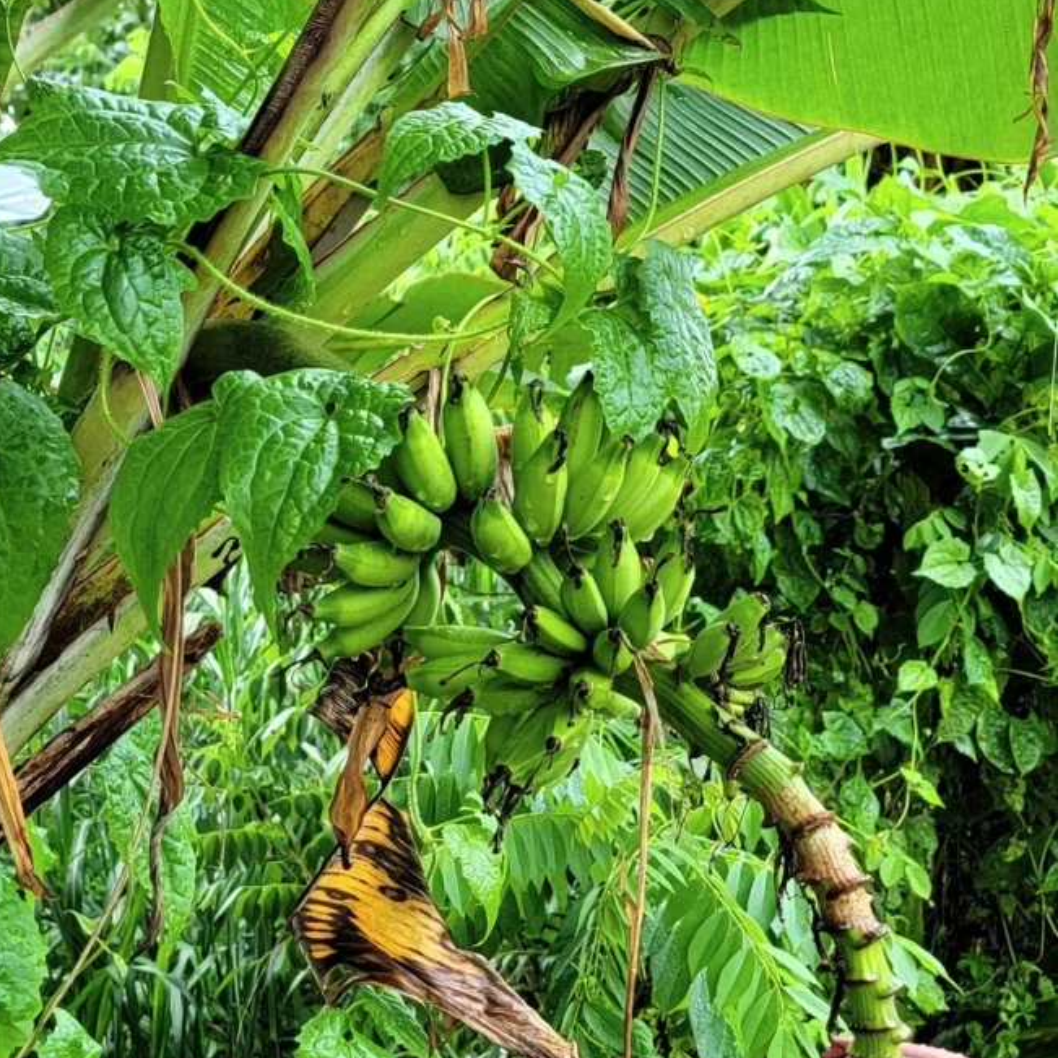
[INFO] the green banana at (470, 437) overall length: 0.09 m.
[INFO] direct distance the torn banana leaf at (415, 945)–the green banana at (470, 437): 0.40 m.
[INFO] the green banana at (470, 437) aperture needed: 0.04 m.
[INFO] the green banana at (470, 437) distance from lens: 1.62 m.
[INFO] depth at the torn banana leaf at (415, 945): 1.72 m.
